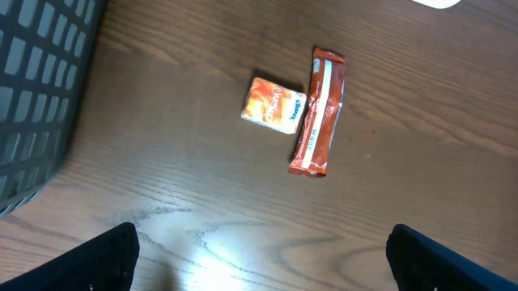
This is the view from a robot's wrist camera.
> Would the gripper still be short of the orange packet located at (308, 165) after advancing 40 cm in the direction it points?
No
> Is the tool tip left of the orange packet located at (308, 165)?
Yes
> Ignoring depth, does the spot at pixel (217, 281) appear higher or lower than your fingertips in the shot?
Lower
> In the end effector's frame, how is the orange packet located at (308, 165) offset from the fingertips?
Right: 6.3 cm, down: 10.4 cm, forward: 23.2 cm
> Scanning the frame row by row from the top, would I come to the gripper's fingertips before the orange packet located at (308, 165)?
No
